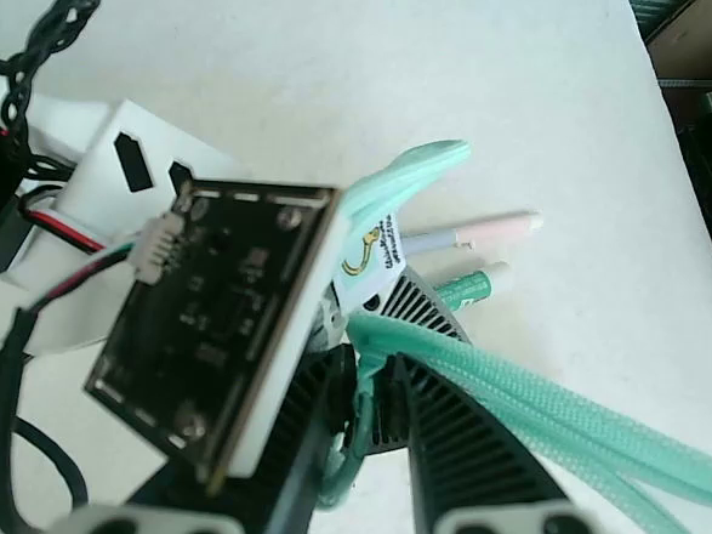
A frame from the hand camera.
Give the 3D distance separating the point at (41,261) and the point at (592,74). 42.8 cm
Give the 3D distance separating the point at (541,288) and the point at (283,165). 19.8 cm
Give the 3D distance separating the point at (666,233) and the point at (542,56). 17.5 cm
The point at (283,165) closer than the point at (592,74)? Write 1 for yes and 0 for no. 1
Pick the farther one: the point at (41,261) or the point at (541,288). the point at (541,288)
Which is closer: the point at (666,233), the point at (461,436)? the point at (461,436)
Work out how far the point at (542,56) is from the camera's viewpoint. 43.0 cm
